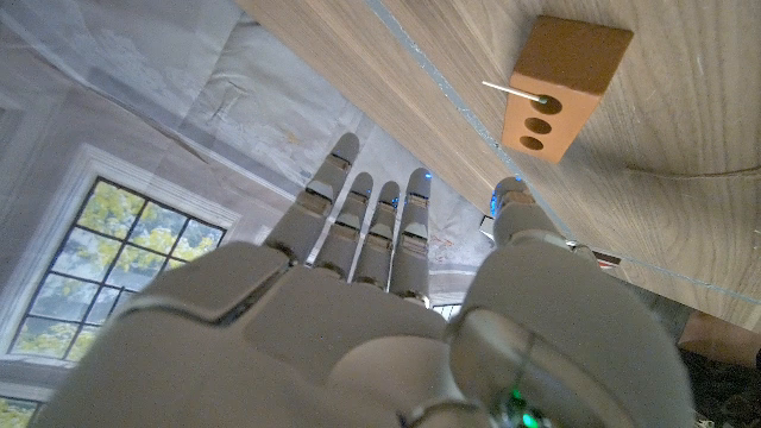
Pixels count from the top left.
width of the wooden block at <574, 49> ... 5 centimeters
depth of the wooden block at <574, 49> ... 16 centimeters
